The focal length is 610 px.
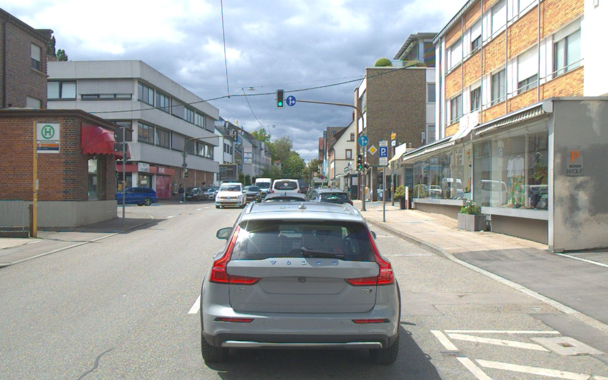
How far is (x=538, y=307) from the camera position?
8.61 meters

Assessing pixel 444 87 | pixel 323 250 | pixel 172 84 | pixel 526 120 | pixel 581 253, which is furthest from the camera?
pixel 172 84

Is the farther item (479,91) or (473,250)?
(479,91)

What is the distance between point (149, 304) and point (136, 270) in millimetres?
3739

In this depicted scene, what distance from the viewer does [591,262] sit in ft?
40.5

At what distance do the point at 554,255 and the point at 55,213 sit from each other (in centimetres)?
1754

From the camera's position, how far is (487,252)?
1453 cm

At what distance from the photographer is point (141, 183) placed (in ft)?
193

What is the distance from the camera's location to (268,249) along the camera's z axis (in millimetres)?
5477

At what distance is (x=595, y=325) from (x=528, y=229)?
9.76 meters

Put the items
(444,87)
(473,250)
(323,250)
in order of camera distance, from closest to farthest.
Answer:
1. (323,250)
2. (473,250)
3. (444,87)

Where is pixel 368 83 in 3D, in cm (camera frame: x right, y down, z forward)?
(553, -865, 5221)

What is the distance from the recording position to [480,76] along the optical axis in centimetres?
2868

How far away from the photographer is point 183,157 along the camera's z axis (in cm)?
6973

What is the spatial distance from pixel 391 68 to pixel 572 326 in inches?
1828

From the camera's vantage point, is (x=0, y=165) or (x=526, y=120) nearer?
(x=526, y=120)

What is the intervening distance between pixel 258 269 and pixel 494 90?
24.6 metres

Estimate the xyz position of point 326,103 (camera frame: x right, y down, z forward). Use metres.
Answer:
(1.27, -4.72, 35.03)

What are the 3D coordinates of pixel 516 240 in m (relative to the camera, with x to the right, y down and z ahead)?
(5.73, 1.29, 16.54)

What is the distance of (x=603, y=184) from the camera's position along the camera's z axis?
14.2m

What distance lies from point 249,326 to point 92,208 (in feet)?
69.7

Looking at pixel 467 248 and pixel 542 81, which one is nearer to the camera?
pixel 467 248

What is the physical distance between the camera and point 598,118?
557 inches
